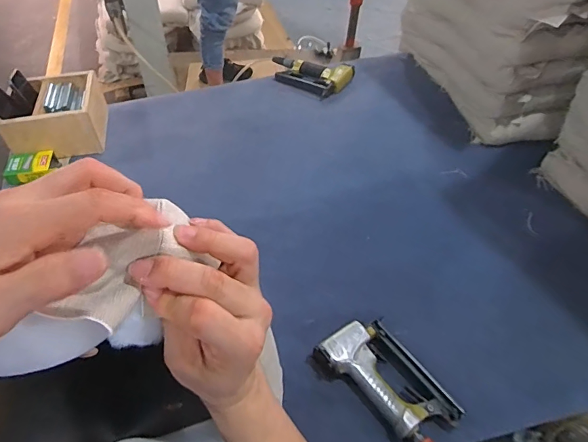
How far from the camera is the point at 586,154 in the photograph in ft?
3.070

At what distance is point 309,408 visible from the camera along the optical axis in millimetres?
716

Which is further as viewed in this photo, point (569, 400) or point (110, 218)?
point (569, 400)

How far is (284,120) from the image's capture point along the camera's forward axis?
1095 millimetres

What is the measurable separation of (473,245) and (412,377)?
0.308 meters

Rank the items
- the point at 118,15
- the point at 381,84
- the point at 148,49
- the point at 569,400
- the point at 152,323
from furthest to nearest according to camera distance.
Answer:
the point at 148,49
the point at 118,15
the point at 381,84
the point at 569,400
the point at 152,323

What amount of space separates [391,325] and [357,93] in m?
0.684

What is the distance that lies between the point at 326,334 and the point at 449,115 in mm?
710

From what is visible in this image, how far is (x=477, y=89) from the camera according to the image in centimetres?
106.0

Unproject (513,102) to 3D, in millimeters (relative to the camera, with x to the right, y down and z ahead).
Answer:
(476, -269, 1002)

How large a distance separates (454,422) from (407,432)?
8.2cm

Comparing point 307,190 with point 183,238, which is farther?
point 307,190

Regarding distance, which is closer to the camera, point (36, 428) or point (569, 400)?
point (36, 428)

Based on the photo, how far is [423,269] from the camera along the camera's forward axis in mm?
807

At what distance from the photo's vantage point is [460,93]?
111.5 cm

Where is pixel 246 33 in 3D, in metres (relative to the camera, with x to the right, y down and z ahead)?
(-0.282, -1.083, 2.320)

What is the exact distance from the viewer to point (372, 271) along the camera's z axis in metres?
0.809

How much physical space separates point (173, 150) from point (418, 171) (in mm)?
578

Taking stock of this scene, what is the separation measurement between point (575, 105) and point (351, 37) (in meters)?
1.145

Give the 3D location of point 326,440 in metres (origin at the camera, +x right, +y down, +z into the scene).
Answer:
(0.044, 0.344, 0.700)

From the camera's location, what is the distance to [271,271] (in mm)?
822

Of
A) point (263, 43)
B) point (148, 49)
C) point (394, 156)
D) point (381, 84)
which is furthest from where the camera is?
point (263, 43)

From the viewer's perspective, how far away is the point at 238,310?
0.287 metres
